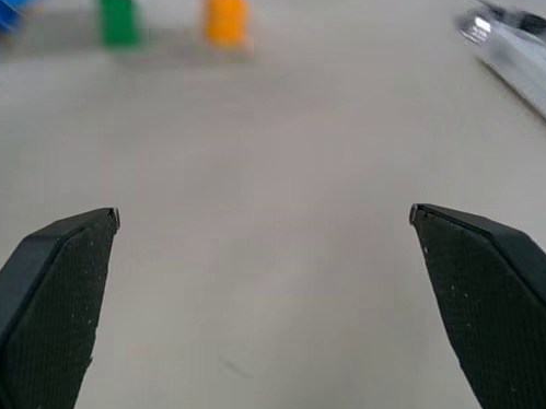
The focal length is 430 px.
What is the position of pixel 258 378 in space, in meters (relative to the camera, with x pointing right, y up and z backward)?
(-0.006, -0.071, -0.178)

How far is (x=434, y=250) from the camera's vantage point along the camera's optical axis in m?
0.097

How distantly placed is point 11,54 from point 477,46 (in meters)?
0.516

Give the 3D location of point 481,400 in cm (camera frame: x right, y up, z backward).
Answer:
(3.6, -3.4, -7.8)

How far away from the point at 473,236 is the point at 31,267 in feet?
0.250

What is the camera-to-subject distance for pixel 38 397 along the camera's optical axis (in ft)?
0.203

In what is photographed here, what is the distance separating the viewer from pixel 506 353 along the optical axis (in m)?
0.071

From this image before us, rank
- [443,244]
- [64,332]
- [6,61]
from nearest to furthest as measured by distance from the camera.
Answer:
[64,332]
[443,244]
[6,61]

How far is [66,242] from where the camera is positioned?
0.241 ft

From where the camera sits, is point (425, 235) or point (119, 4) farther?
point (119, 4)

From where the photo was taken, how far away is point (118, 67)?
1.202ft

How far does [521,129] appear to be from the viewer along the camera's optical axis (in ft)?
1.296

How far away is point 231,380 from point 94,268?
110 millimetres

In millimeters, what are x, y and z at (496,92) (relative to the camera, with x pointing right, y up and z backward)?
(226, 114, -443)

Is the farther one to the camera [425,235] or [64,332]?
[425,235]

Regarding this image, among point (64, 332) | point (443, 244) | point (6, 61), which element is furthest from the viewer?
point (6, 61)

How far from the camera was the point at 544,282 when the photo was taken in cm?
6.8

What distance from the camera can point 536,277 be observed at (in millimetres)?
68

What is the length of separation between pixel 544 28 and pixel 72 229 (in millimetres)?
638

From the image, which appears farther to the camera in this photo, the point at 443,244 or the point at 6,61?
the point at 6,61

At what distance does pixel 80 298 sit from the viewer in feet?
0.257
